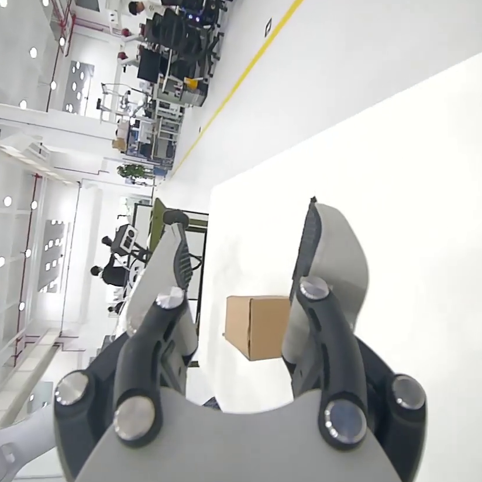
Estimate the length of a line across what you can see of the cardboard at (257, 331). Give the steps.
Physical size ≈ 8.3 cm
Edges: (257, 296), (257, 360)
Size in pixels = 360 - 296 = 64 px
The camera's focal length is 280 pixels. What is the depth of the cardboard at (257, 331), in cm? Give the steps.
Depth = focal length · physical size / size in pixels = 280 · 8.3 / 64 = 36.3 cm
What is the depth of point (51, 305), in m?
5.617
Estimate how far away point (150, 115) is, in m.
4.510
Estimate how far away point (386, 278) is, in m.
0.275
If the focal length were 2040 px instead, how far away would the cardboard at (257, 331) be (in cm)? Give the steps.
Depth = focal length · physical size / size in pixels = 2040 · 8.3 / 64 = 264.6 cm
